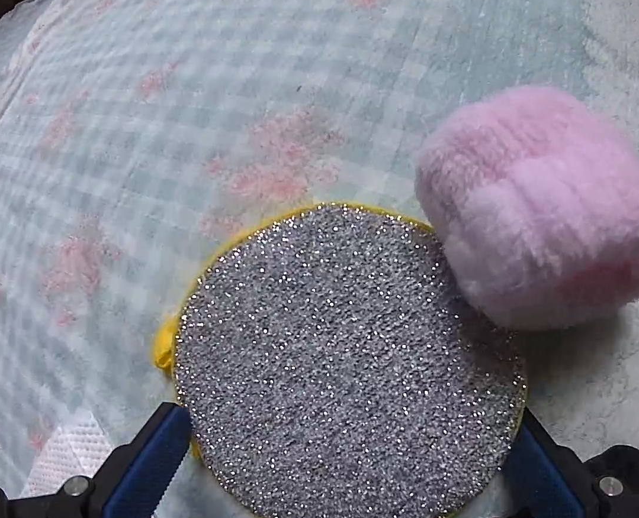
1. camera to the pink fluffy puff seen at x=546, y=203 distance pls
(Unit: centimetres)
6.0 centimetres.
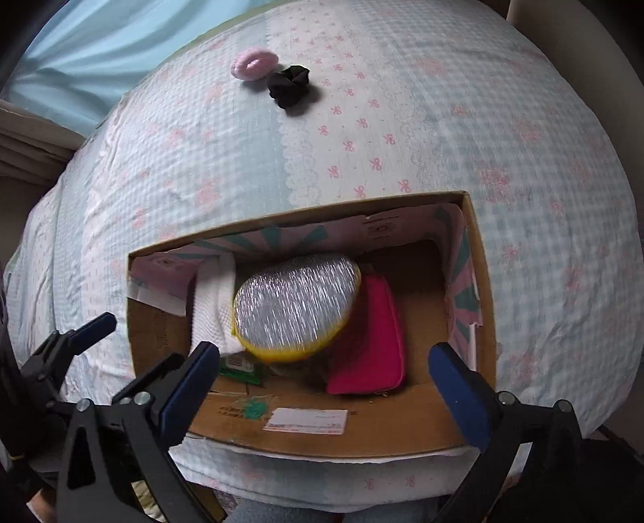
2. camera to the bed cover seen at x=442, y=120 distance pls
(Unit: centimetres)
22.5 centimetres.
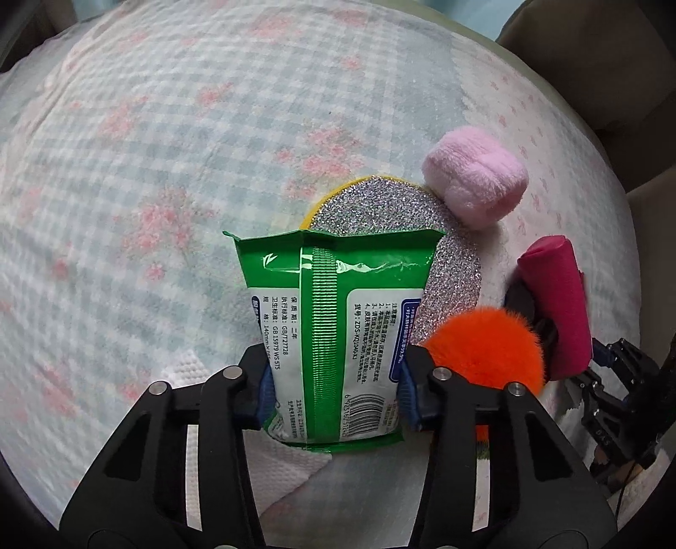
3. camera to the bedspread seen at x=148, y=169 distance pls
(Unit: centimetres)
12.4 centimetres.
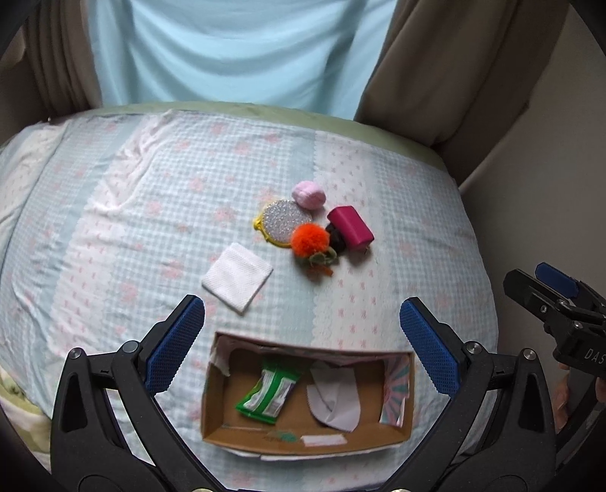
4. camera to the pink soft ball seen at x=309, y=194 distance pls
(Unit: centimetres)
48.3 centimetres.
